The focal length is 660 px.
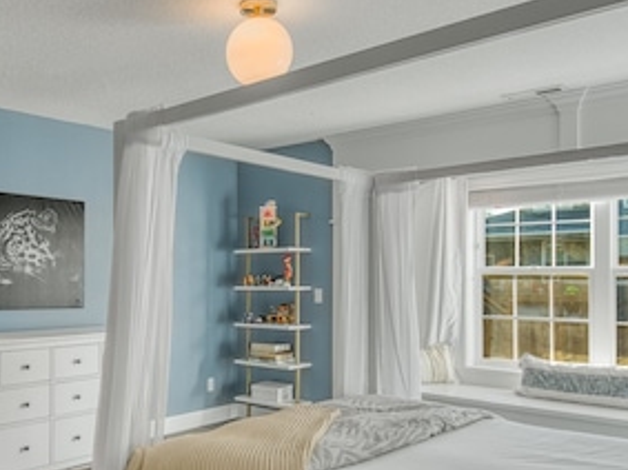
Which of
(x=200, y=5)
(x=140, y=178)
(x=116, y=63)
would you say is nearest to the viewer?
(x=140, y=178)

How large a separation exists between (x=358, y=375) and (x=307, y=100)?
1.74 meters

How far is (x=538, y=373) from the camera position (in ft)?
14.3

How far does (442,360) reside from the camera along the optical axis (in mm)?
4732

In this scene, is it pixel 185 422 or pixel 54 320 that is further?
pixel 185 422

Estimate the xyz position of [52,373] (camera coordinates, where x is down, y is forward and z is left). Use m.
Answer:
(0.85, 3.80, 1.61)

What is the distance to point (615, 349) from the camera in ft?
14.3

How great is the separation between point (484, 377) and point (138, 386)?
10.3ft

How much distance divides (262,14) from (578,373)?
2889 mm

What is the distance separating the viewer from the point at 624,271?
438 cm

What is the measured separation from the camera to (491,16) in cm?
162

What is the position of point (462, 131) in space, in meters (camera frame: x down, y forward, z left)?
(-0.67, 4.63, -0.94)

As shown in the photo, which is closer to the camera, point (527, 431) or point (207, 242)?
point (527, 431)

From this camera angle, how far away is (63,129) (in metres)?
4.58

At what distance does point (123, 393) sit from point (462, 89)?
2.80 meters

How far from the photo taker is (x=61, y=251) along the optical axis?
14.8 feet

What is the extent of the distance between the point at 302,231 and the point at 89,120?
6.29ft

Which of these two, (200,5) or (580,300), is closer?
(200,5)

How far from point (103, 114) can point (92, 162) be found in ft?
1.54

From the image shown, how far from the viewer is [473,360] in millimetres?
4829

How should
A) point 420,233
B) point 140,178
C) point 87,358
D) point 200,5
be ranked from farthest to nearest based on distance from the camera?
point 420,233, point 87,358, point 200,5, point 140,178

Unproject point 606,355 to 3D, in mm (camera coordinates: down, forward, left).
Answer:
(758, 4372, -1756)

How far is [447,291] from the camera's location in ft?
15.6
